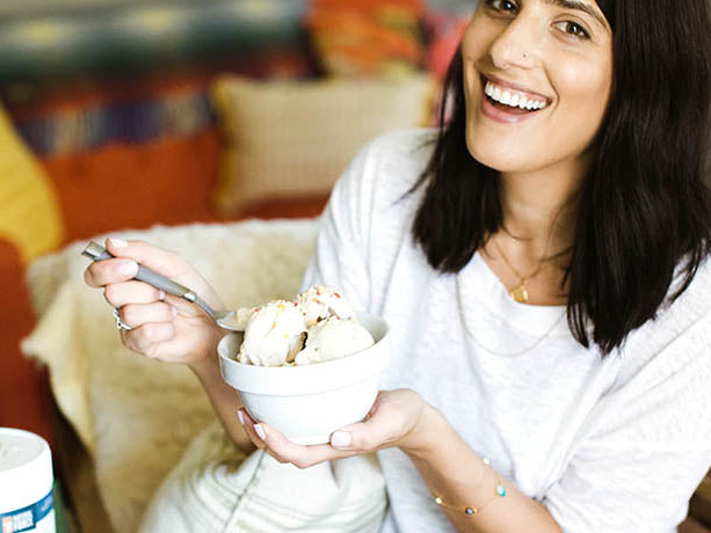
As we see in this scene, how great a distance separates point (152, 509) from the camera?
133 cm

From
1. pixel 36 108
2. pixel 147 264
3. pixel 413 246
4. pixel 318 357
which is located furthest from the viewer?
pixel 36 108

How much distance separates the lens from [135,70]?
10.7 feet

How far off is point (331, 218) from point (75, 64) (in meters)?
1.87

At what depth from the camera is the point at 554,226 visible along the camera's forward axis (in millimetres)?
1440

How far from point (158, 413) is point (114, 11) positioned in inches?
77.5

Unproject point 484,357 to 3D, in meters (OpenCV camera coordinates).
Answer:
(0.15, 0.10, 1.38)

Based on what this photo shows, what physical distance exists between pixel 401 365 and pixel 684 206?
14.5 inches

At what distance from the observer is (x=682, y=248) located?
132 centimetres

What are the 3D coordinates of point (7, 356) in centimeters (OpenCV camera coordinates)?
(-66, 17, 230)

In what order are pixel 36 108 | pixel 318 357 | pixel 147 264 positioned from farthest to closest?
pixel 36 108 → pixel 147 264 → pixel 318 357

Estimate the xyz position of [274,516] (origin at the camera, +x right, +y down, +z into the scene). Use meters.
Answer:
(-0.08, 0.26, 1.25)

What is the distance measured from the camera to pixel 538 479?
1362mm

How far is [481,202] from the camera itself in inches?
57.0

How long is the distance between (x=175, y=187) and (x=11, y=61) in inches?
21.1

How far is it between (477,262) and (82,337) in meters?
0.53

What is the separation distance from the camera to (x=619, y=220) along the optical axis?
133cm

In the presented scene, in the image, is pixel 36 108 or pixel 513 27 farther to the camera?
pixel 36 108

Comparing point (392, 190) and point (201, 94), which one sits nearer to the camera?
point (392, 190)

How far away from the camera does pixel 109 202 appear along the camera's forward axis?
313cm

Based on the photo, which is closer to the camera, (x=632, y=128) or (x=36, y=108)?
(x=632, y=128)

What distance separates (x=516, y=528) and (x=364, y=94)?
2275 millimetres

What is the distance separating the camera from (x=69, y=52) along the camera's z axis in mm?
3140
